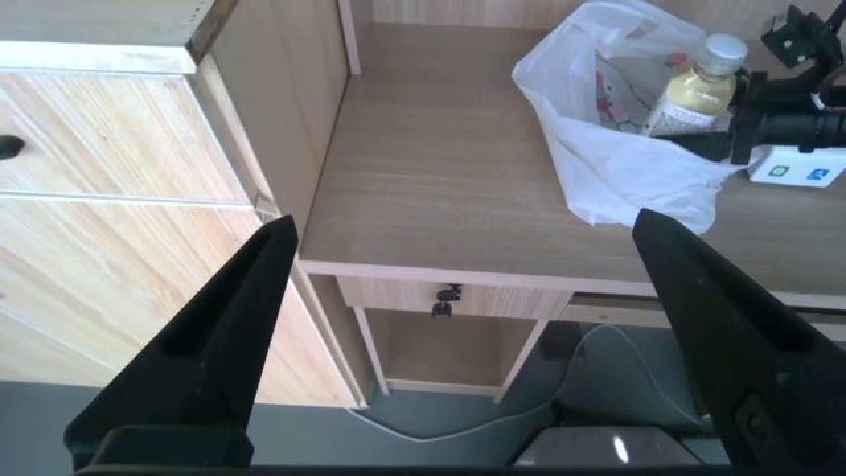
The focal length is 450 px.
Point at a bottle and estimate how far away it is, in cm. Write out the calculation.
Location: (697, 94)
Edge pixels: (674, 76), (727, 108)
Span in the image = sqrt((727 - 674)**2 + (108 - 76)**2) = 62 px
True span ~ 5.8 cm
Depth = focal length * true span / span in the image = 450 * 5.8 / 62 = 42.1 cm
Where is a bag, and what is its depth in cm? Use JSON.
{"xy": [627, 172], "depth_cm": 44.6}
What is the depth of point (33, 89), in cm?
28.6
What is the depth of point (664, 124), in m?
0.45
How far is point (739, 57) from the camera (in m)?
0.39
